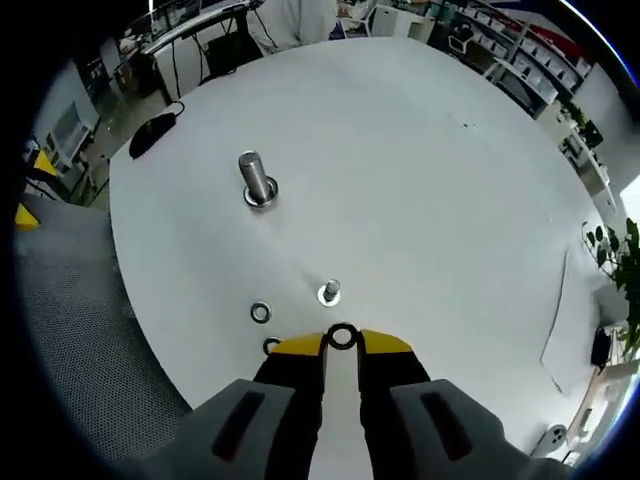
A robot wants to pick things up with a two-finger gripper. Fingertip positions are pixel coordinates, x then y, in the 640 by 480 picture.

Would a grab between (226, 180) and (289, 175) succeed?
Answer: Yes

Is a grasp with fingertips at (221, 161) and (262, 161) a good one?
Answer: No

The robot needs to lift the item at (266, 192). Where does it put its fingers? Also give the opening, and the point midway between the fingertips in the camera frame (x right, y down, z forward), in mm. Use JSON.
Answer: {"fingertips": [[236, 189], [277, 171]], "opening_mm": 41, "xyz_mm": [-71, -54, 178]}

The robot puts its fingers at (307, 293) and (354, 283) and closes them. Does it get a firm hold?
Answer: Yes

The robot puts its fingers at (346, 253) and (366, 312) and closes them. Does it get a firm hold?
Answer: No

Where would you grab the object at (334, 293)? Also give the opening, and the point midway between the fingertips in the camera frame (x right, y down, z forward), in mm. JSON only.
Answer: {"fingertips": [[314, 282], [350, 299]], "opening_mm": 35, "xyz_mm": [-2, 45, 181]}

